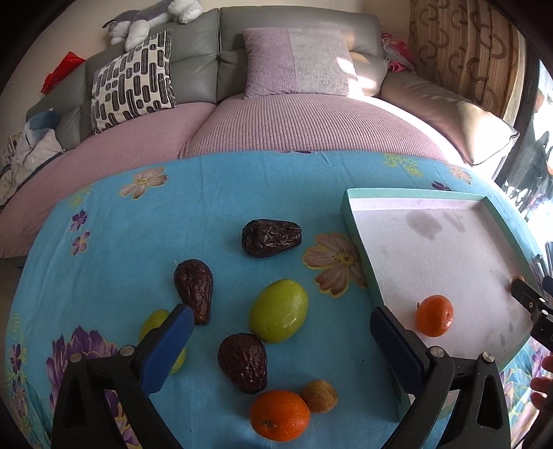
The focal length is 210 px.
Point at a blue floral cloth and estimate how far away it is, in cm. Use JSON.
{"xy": [108, 248], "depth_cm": 20.0}
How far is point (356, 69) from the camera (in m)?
0.60
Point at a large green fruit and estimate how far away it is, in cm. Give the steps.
Position in the image: (279, 311)
Edge pixels: (264, 341), (294, 281)
Apparent span = sqrt((294 - 264)^2 + (341 - 281)^2) = 67 px
Actual span: about 4.8 cm
Distance = focal length * actual span / apparent span = 210 * 4.8 / 67 = 15.0 cm
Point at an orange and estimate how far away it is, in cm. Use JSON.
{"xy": [279, 415], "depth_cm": 9.5}
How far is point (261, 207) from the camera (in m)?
0.24
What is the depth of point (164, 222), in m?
0.23
